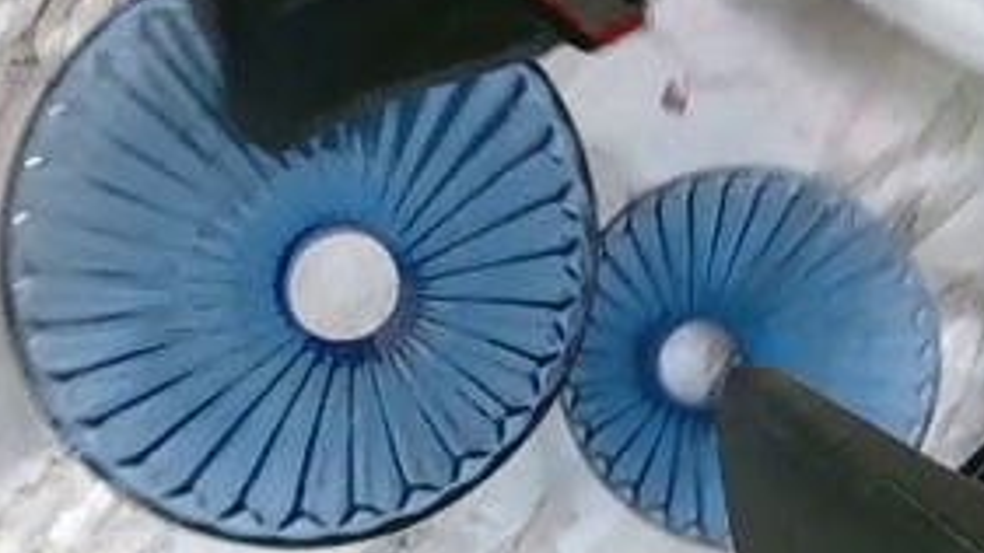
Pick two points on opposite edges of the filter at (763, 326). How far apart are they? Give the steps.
Actual size ≈ 9.4 cm
Endpoints: (575, 431), (902, 250)
Size in the image = √((902 − 575)² + (431 − 250)²) = 374 px
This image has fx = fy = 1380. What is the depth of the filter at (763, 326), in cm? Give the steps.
Depth = focal length × actual size ÷ size in the image = 1380 × 9.4 ÷ 374 = 34.7 cm
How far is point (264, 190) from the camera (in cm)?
26.1
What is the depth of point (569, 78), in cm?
43.5
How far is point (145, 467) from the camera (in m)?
0.217
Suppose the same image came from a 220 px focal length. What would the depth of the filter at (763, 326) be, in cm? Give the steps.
Depth = focal length × actual size ÷ size in the image = 220 × 9.4 ÷ 374 = 5.5 cm
